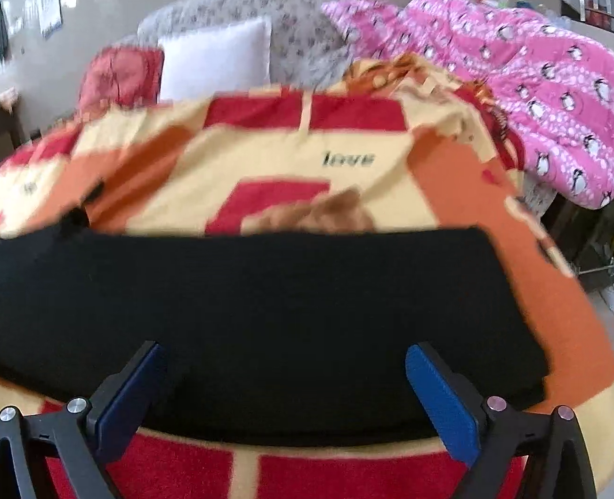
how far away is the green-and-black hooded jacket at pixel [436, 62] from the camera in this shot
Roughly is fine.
I don't see any green-and-black hooded jacket in this image.

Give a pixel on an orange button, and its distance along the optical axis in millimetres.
I can't see the orange button here.

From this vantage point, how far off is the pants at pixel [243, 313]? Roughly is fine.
132 mm

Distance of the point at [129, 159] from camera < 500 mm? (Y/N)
Y

